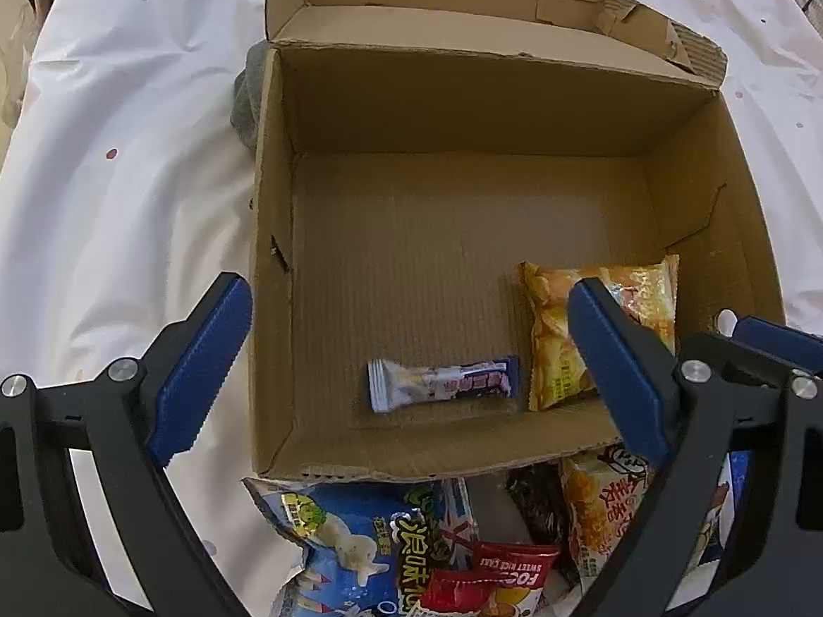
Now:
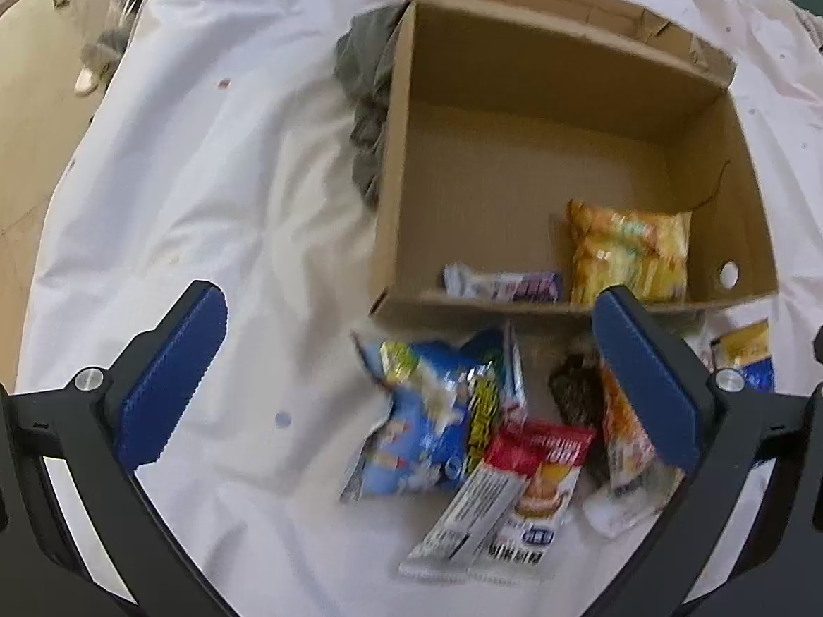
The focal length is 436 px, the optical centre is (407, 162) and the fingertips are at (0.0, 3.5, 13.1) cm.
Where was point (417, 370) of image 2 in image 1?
[326, 524]
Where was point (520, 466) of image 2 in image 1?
[463, 605]
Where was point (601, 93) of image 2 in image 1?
[553, 117]
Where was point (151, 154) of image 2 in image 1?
[45, 251]
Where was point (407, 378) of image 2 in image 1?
[316, 531]
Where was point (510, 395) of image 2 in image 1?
[457, 516]
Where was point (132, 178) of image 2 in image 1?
[29, 281]
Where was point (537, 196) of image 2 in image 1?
[481, 258]
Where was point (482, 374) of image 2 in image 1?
[410, 517]
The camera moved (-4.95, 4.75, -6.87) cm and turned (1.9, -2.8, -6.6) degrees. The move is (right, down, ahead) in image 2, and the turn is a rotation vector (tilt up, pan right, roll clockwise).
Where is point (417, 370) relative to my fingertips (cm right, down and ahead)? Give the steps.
In image 1: (326, 524)
Lens distortion: too large to triangulate
Depth ≈ 19.8 cm
Right of the camera ≈ 0.5 cm
Down from the camera ≈ 10.3 cm
Offset = (right, down, depth) − fingertips = (0.5, 10.3, 19.8) − (0.0, 3.5, 13.1) = (0.5, 6.8, 6.7) cm
Is that point where the fingertips would close? no
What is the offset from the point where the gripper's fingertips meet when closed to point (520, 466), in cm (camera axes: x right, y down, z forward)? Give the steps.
In image 1: (463, 605)
Lens distortion: too large to triangulate
Depth ≈ 17.6 cm
Right of the camera ≈ 5.7 cm
Down from the camera ≈ 15.5 cm
Offset = (right, down, depth) − fingertips = (5.7, 15.5, 17.6) − (0.0, 3.5, 13.1) = (5.7, 12.0, 4.5) cm
Is that point where the fingertips would close? no
